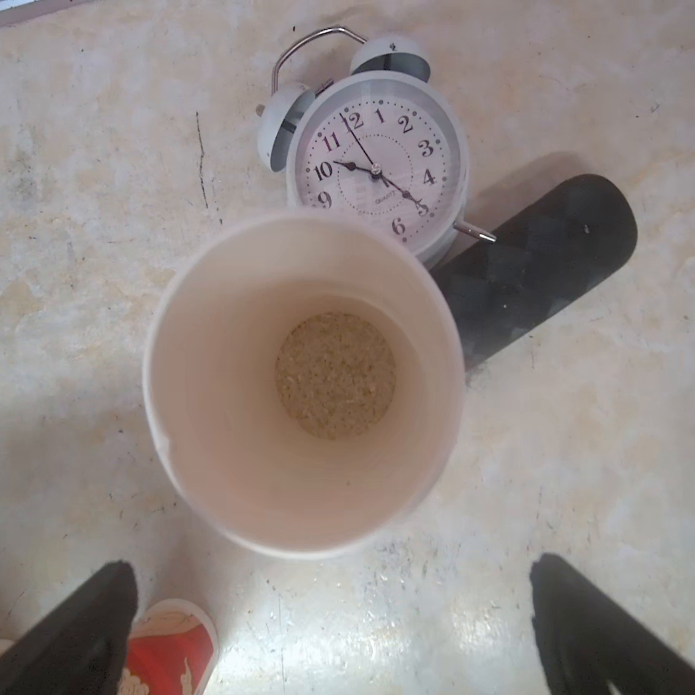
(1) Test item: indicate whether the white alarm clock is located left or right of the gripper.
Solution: Right.
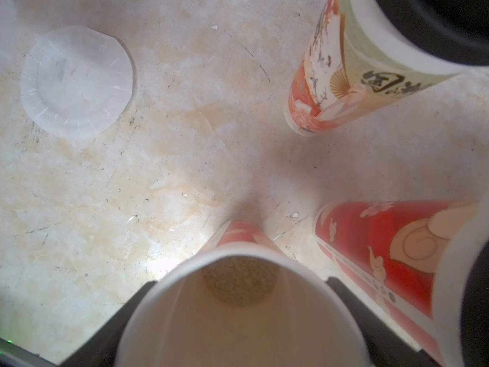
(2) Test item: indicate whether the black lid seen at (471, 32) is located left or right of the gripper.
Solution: Right.
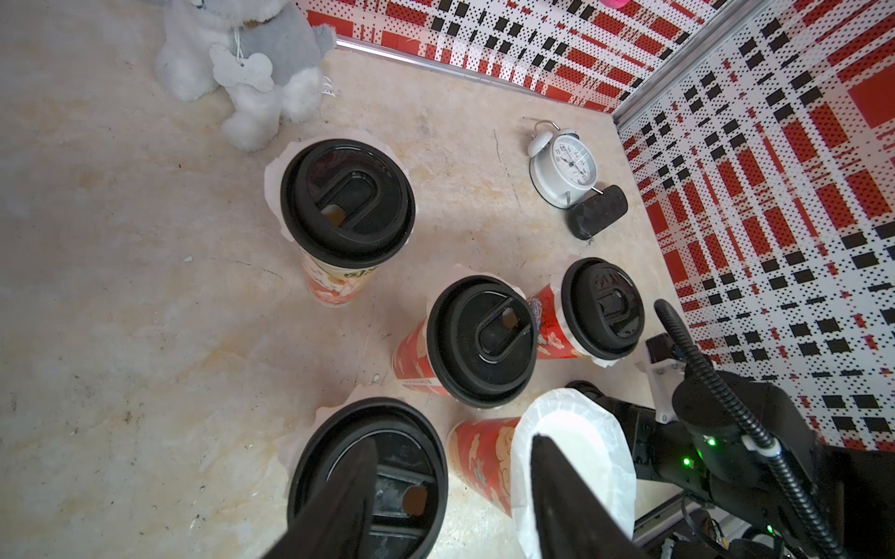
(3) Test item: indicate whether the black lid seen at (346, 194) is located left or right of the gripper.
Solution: Left.
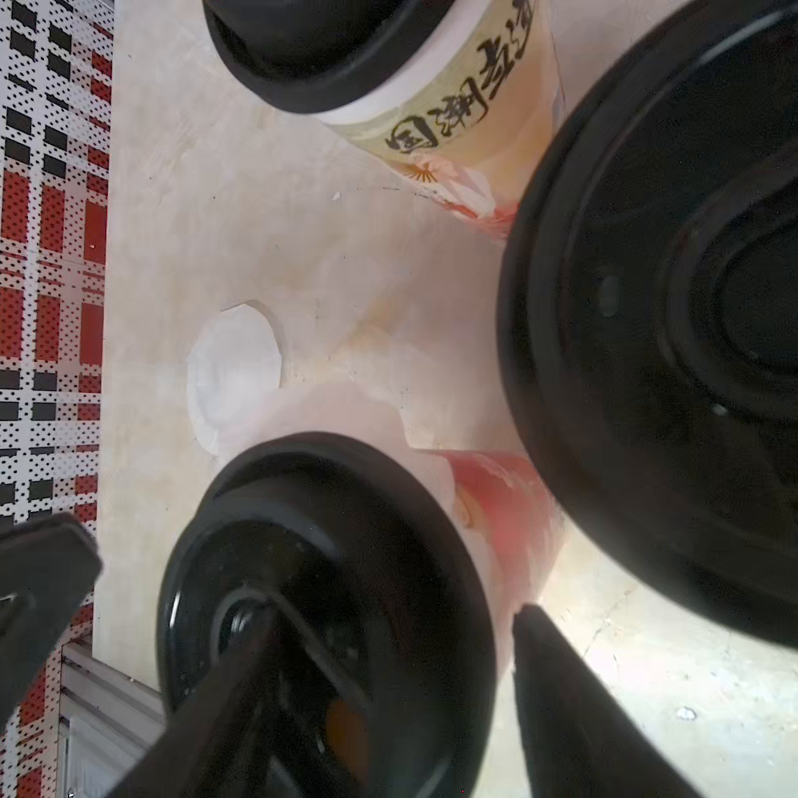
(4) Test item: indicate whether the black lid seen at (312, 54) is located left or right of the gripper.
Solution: Left.
